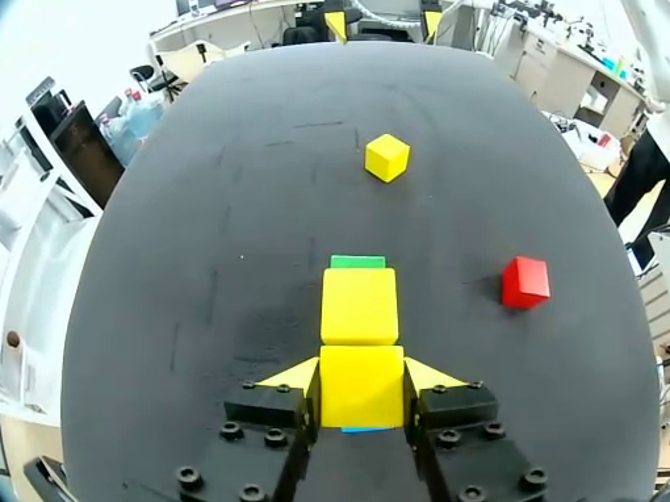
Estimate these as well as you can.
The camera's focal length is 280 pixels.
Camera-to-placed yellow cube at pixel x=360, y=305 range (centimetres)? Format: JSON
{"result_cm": 10.5}
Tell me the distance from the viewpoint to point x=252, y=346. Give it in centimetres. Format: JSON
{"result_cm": 19.1}
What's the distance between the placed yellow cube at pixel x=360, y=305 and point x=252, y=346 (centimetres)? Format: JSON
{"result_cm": 12.2}
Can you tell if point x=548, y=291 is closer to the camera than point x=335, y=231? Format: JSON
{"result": true}
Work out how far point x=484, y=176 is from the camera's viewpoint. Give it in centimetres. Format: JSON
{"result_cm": 26.4}
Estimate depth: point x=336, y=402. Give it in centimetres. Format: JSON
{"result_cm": 9.5}
